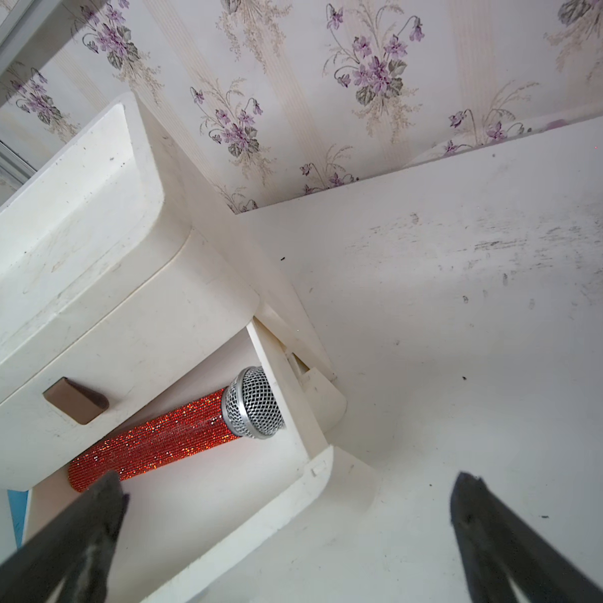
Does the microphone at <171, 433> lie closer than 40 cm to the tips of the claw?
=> Yes
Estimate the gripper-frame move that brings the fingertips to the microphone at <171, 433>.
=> 9.2 cm left, 12.6 cm down and 13.8 cm forward
